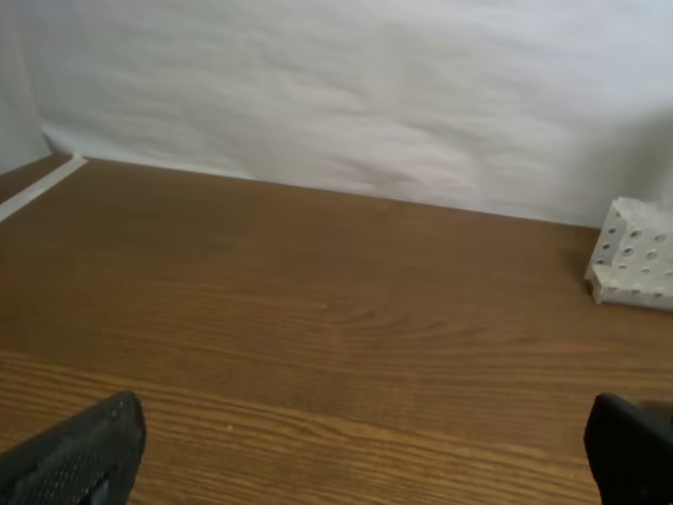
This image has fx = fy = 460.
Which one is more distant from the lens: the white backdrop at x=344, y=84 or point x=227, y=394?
The white backdrop at x=344, y=84
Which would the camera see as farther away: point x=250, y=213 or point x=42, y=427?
Point x=250, y=213
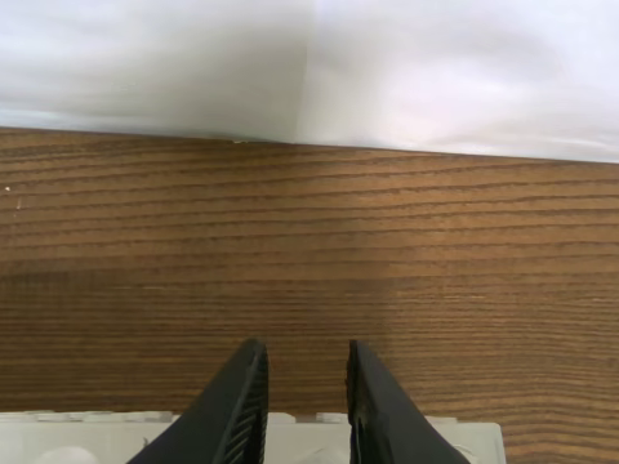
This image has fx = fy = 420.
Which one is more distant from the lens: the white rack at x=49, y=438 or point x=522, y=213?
Point x=522, y=213
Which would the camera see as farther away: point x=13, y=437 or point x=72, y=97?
Point x=72, y=97
